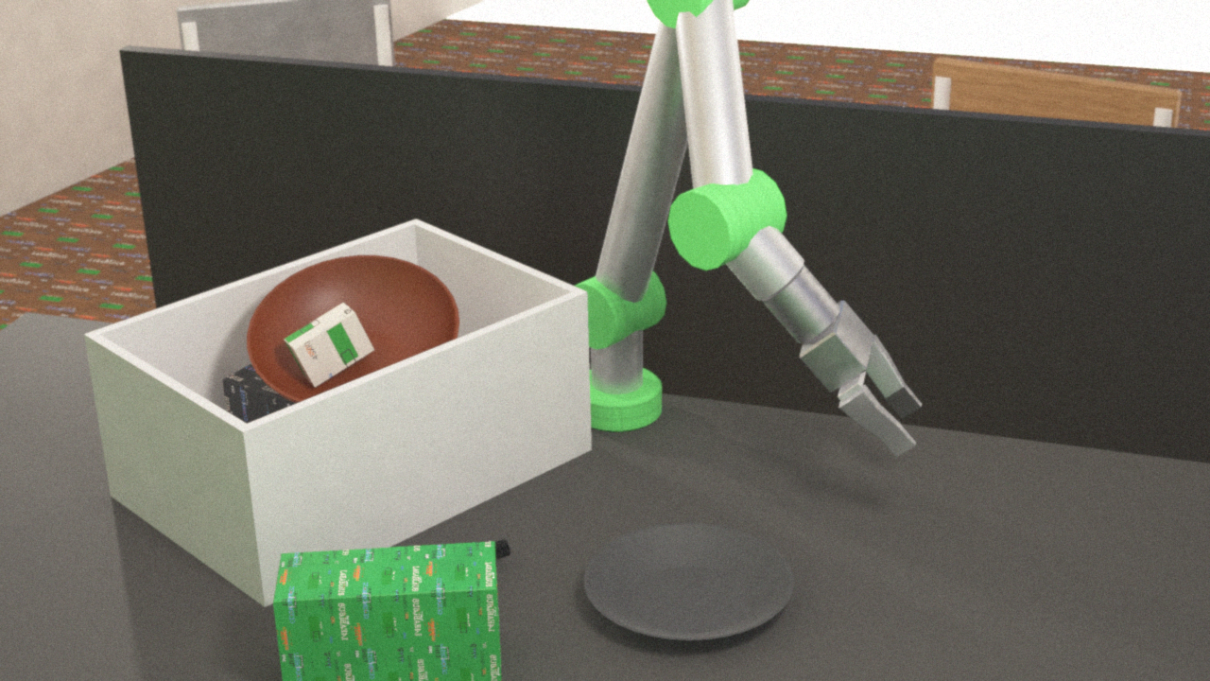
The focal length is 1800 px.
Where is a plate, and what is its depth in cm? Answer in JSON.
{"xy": [688, 581], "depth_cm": 154.4}
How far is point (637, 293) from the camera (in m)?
1.739
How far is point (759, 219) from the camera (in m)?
1.490
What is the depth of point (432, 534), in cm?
162.7
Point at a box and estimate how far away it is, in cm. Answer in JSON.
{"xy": [389, 614], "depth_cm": 138.5}
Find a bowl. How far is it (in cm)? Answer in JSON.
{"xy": [377, 299], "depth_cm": 172.6}
